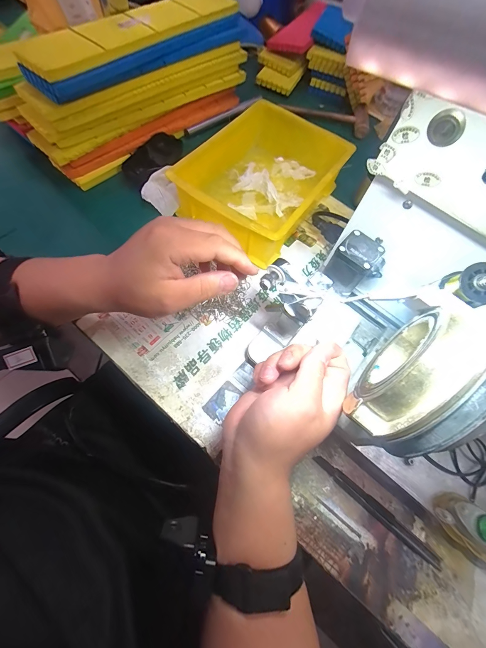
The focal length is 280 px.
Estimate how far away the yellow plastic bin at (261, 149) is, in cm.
42.2
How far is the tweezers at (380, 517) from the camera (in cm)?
29.4
